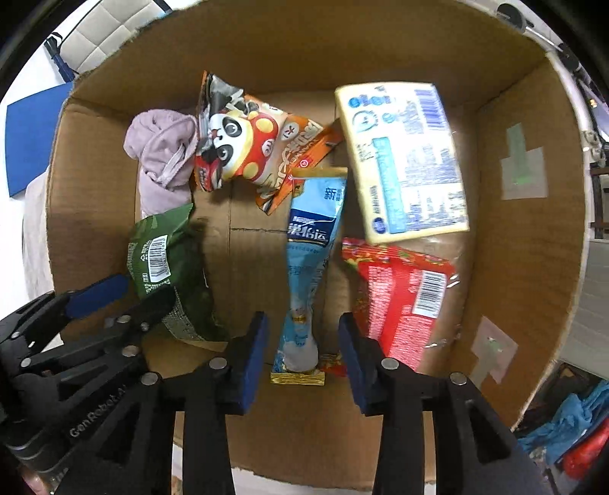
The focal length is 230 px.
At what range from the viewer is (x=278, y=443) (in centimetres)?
11.8

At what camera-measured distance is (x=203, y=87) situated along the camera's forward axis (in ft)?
0.312

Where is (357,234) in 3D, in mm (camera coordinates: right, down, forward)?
(39, -17, 163)

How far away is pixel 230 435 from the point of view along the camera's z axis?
119 mm

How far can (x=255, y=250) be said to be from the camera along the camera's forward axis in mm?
180

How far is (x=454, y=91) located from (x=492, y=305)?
152 millimetres

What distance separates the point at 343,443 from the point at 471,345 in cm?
11.7

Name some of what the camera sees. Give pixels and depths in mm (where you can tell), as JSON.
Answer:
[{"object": "red packet", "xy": [400, 300], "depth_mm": 131}, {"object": "blue pouch", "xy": [310, 259], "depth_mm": 149}, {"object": "blue mat", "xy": [28, 133]}]

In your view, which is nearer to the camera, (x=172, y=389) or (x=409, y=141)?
(x=172, y=389)

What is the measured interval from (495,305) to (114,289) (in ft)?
0.899

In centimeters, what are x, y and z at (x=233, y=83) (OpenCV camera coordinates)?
(-5.2, -13.2, 13.5)

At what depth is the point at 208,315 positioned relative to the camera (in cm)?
18.0

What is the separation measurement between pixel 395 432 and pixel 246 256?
0.524ft

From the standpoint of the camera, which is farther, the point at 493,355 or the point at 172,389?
the point at 493,355

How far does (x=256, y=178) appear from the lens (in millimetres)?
127

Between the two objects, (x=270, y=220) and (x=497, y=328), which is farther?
(x=270, y=220)

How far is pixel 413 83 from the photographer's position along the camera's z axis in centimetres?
9.2

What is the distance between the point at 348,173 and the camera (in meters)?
0.156
